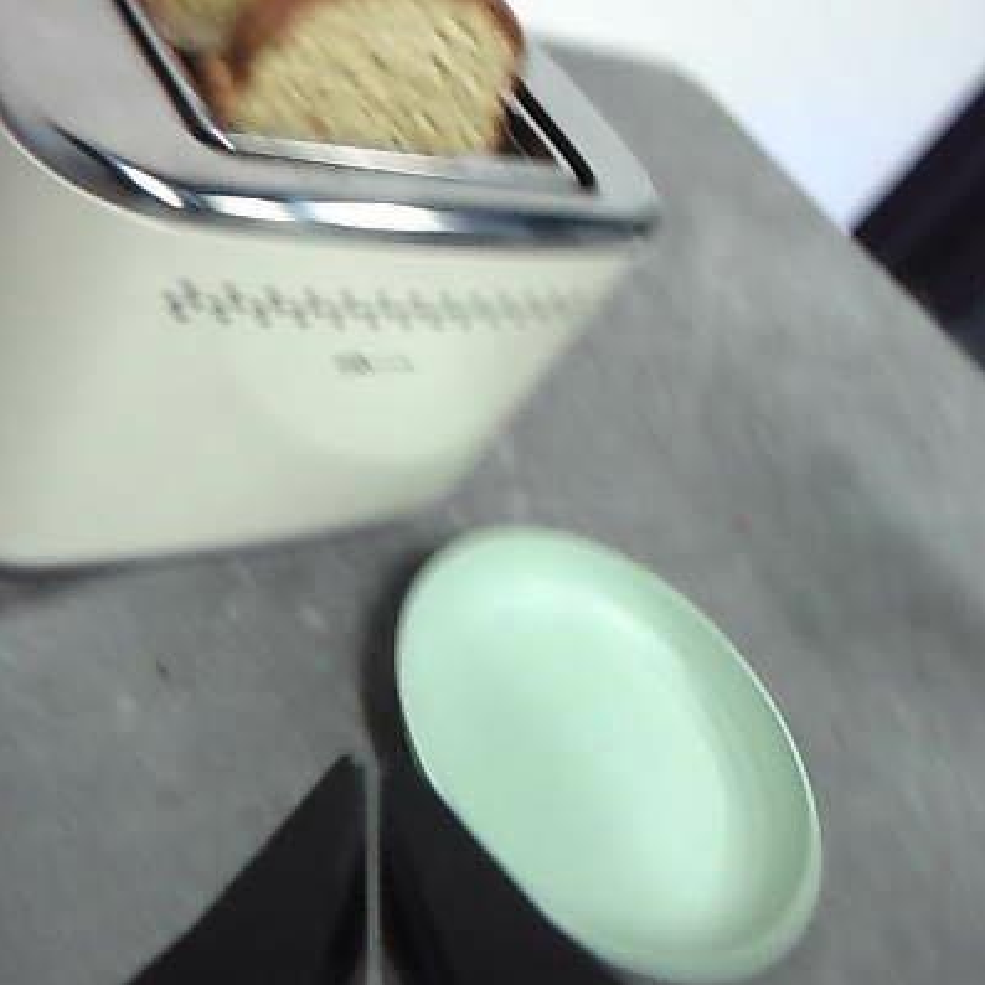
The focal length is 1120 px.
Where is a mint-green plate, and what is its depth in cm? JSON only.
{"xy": [599, 735], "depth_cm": 49.1}
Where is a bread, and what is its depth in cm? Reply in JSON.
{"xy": [380, 53], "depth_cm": 33.6}
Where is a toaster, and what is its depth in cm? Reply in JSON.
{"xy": [137, 328], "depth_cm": 31.2}
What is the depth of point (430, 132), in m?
0.368
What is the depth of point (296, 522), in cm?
44.6
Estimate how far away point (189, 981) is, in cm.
7.8
